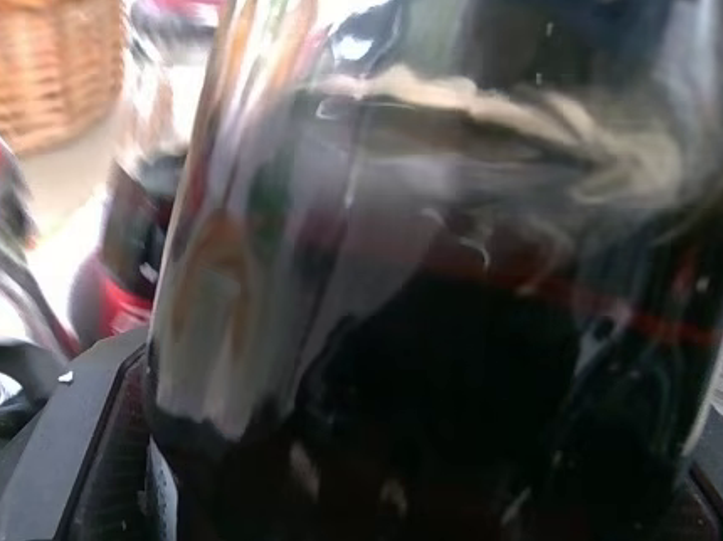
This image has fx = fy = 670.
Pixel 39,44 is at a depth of 0.357 metres.
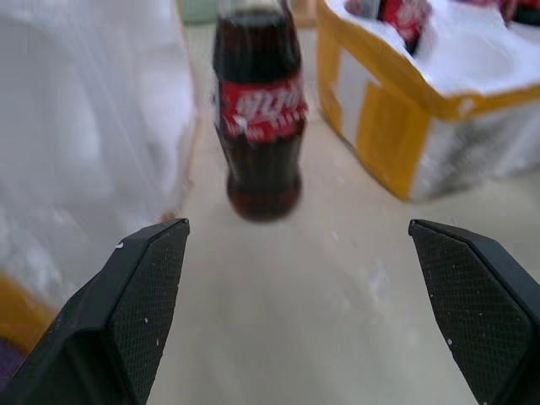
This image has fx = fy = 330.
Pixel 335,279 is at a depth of 0.213 metres.
